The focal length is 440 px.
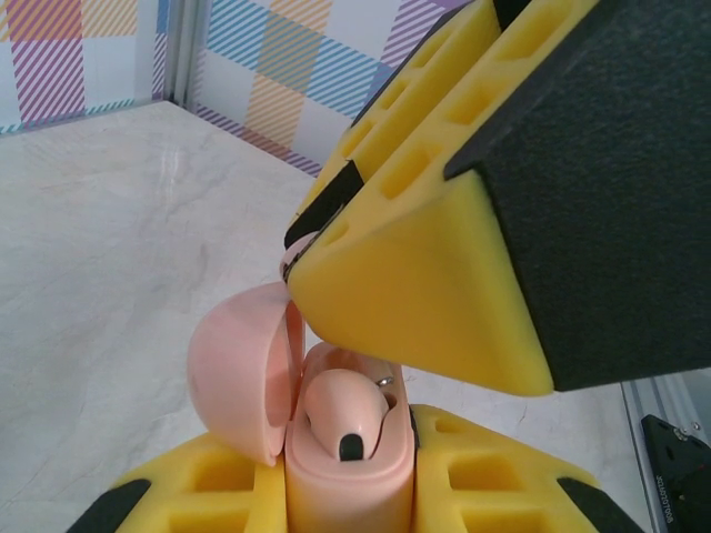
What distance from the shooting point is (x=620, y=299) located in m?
0.053

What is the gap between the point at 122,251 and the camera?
1.262ft

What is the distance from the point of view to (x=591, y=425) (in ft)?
1.372

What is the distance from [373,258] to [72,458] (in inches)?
10.74

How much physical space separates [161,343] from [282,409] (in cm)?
29.0

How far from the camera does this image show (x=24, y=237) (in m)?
0.359

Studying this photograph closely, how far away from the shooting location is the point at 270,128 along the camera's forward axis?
2.284 ft

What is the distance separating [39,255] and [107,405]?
155 millimetres

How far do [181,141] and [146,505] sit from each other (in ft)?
1.926

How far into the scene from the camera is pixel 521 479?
59mm

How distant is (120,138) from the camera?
52.7cm

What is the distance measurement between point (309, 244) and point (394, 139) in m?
0.028

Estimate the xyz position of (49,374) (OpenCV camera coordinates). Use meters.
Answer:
(-0.194, 0.069, 0.280)

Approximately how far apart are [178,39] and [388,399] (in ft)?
2.380

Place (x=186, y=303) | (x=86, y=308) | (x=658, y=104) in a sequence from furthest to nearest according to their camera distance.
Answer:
(x=186, y=303), (x=86, y=308), (x=658, y=104)

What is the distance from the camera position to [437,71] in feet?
0.263

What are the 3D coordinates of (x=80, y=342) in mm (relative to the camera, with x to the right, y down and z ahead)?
(-189, 53, 304)

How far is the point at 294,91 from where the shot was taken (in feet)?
2.147

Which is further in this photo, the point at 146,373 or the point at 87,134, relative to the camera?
the point at 87,134

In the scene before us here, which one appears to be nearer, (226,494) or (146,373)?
(226,494)

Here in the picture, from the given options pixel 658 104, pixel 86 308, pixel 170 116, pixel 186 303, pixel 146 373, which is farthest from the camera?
pixel 170 116

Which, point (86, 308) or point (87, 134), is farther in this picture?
point (87, 134)

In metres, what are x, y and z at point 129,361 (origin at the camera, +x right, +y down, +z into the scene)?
(-0.155, 0.066, 0.306)
